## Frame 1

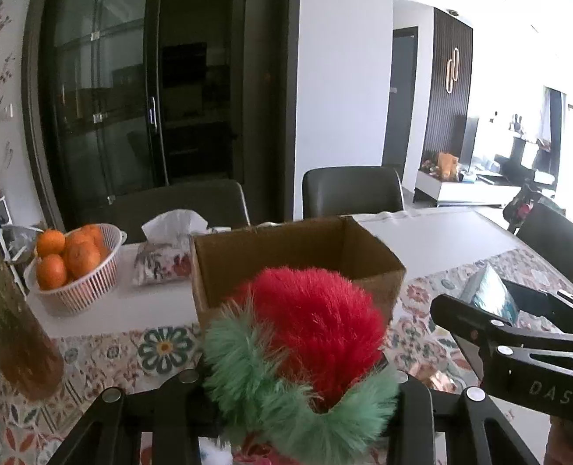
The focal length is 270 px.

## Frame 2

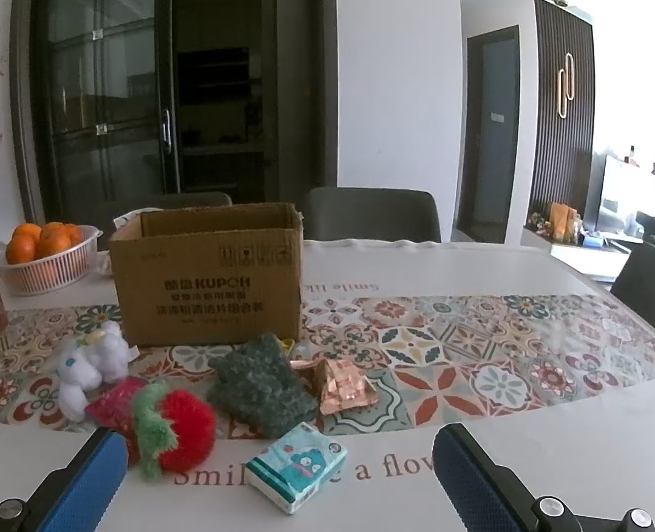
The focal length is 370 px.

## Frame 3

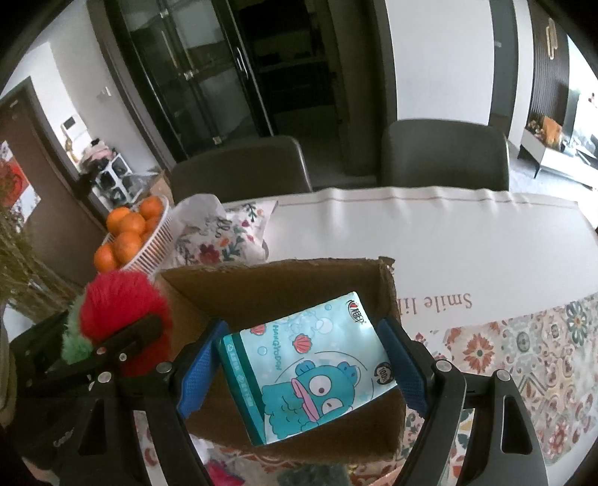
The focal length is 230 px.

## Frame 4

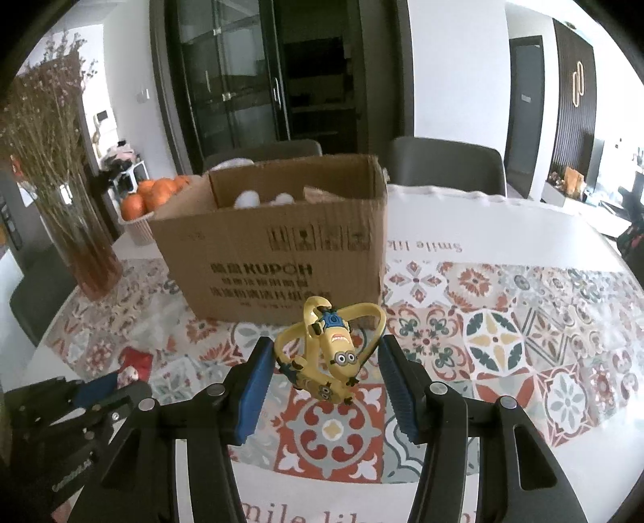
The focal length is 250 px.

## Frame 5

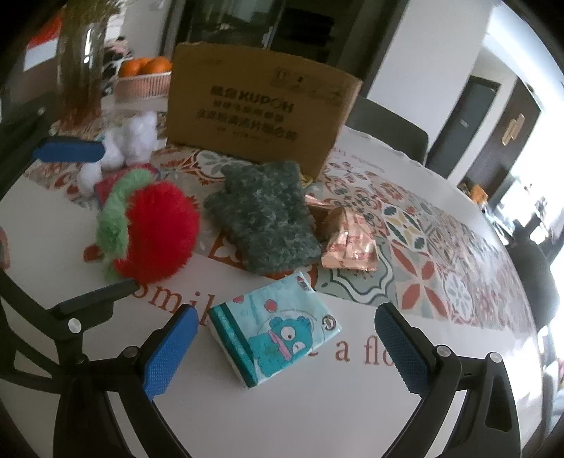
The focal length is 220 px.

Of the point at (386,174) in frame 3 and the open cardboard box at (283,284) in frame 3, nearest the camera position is the open cardboard box at (283,284) in frame 3.
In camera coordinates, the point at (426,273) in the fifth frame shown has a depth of twenty-four centimetres.
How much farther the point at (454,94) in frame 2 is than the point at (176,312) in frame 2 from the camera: one hundred sixteen centimetres.
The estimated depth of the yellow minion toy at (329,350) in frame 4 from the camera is ten centimetres.
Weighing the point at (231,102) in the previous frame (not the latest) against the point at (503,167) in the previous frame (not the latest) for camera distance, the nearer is the point at (503,167) in the previous frame (not the latest).
